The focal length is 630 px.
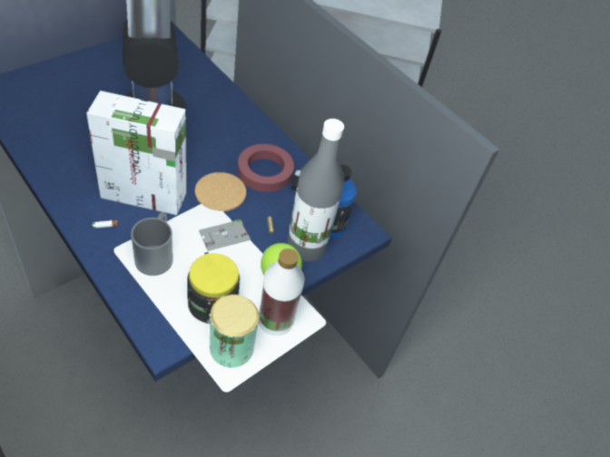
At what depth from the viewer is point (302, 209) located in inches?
42.69

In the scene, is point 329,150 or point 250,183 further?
point 250,183

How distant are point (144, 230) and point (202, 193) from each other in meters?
0.174

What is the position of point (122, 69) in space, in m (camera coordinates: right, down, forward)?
(-0.426, -0.371, 1.461)

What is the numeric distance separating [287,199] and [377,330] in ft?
2.451

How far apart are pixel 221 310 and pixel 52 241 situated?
44.00 inches

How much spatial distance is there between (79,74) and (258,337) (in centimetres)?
78.2

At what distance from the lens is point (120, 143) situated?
1087mm

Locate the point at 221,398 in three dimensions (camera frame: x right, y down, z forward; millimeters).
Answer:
(-250, 507, 1880)

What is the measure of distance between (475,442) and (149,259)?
127.9 centimetres

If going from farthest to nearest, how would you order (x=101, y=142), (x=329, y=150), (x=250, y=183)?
(x=250, y=183), (x=101, y=142), (x=329, y=150)

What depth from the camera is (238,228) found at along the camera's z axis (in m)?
1.204

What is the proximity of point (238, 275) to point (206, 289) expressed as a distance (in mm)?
59

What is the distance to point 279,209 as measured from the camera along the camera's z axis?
1254 mm

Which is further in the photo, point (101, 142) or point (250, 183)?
point (250, 183)

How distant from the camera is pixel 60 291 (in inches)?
79.97

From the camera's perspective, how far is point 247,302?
97.5 cm

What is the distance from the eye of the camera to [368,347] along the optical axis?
196.2cm

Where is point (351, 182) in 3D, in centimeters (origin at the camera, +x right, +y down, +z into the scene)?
(8.4, -8.3, 115.2)

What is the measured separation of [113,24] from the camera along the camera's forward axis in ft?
4.918

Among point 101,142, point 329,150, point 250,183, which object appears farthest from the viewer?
point 250,183

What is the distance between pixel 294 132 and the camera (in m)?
1.786
